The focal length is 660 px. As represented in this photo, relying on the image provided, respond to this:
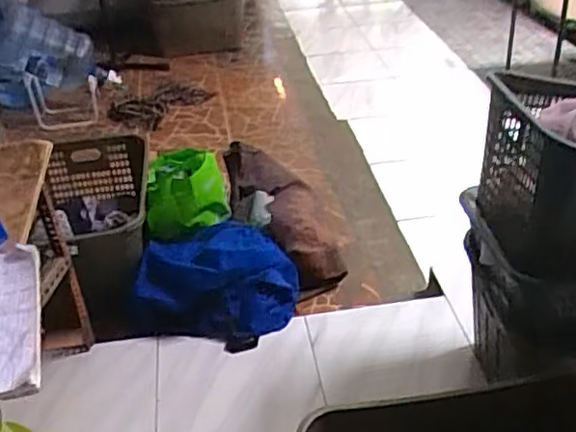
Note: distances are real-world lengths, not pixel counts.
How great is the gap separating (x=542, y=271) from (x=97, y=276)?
1.16 m

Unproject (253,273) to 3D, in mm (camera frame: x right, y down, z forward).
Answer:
(-92, 152, 1749)

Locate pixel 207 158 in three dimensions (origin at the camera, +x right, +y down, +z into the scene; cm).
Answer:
(-22.7, -16.3, 187.1)

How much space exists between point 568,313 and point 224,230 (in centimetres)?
94.1

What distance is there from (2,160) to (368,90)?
1.83 m

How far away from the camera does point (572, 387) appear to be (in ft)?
3.68

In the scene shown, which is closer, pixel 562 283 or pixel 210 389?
pixel 562 283

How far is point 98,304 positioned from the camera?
1825 millimetres

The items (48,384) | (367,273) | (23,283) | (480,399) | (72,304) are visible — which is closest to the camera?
(23,283)

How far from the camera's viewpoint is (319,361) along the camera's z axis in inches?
69.52

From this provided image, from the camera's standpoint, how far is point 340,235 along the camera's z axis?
6.998 feet

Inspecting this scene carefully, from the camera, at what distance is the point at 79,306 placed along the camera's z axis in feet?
5.98

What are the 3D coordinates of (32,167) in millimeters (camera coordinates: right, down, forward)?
(-523, -100, 1347)

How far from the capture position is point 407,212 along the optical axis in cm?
238.9

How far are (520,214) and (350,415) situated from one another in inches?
19.02

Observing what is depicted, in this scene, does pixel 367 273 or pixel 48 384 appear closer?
pixel 48 384

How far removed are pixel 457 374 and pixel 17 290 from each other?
1.14m

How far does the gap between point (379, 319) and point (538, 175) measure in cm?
72.1

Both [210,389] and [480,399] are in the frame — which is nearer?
[480,399]

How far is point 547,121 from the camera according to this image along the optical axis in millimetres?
1278

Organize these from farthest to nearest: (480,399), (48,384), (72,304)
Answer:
(72,304), (48,384), (480,399)

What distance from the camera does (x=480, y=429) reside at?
1.15 metres

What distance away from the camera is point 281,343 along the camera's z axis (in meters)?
1.72
